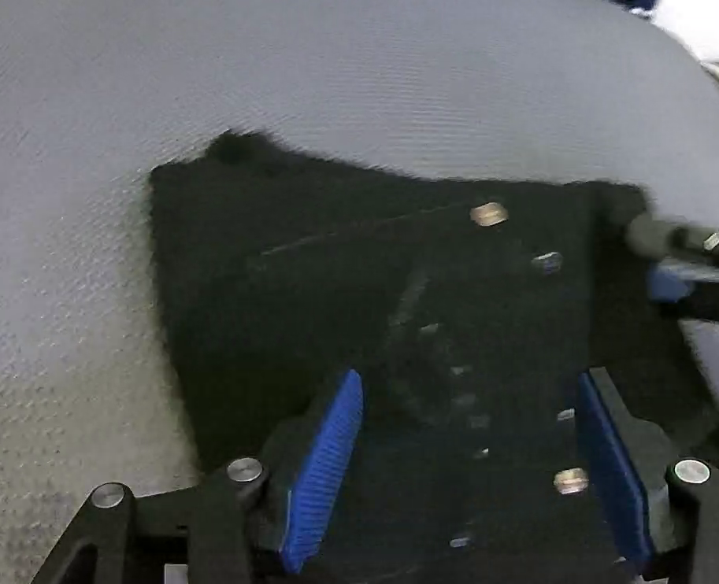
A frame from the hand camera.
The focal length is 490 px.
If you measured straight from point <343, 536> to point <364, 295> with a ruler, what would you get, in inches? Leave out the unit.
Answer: 3.7
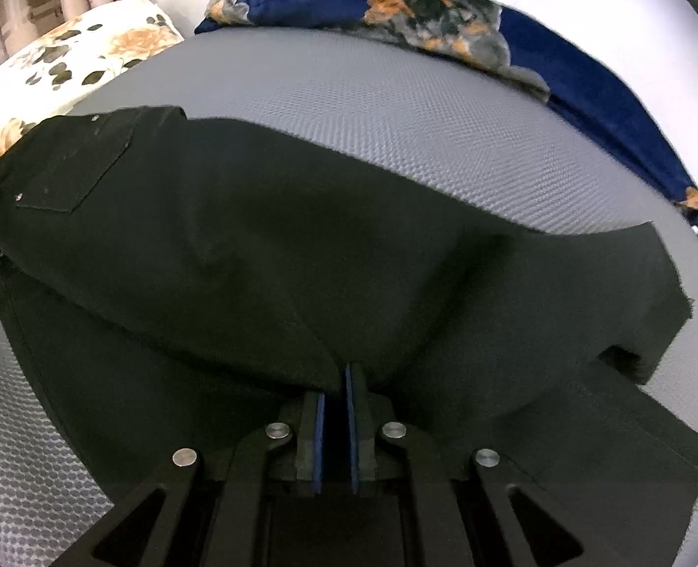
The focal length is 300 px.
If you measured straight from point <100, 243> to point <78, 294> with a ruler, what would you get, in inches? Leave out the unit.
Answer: 1.4
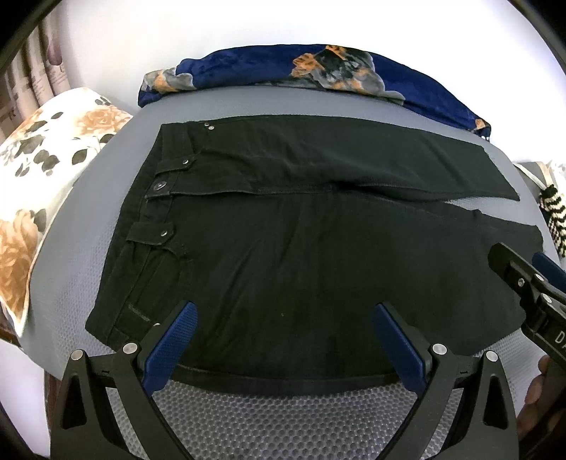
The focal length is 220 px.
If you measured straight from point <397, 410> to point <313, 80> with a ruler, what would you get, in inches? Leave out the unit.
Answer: 23.6
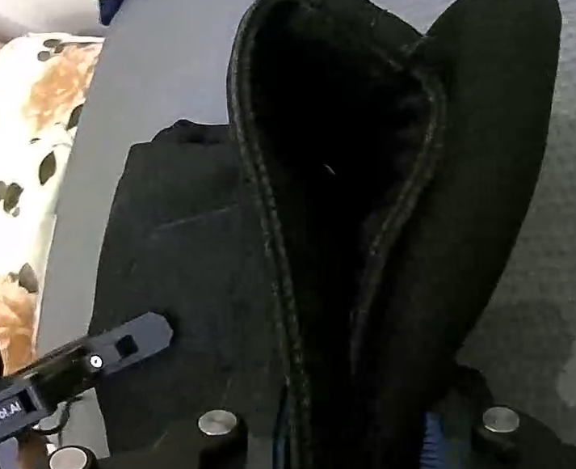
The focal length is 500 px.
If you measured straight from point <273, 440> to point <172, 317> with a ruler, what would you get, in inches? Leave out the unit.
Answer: 6.3
